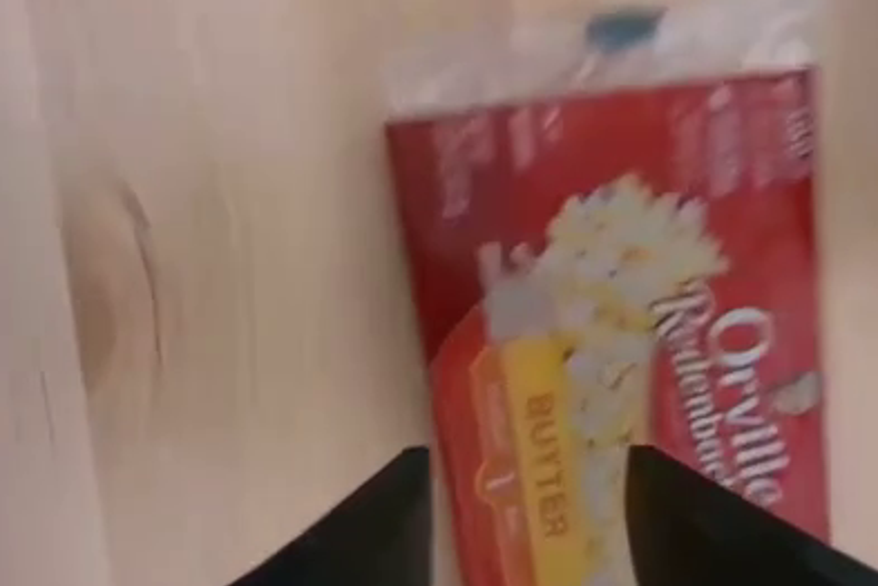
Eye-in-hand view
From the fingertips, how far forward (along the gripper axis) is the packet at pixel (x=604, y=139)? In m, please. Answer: about 0.066 meters
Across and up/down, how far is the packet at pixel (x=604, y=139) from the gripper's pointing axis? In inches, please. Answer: 0.8 inches to the right; 1.7 inches up
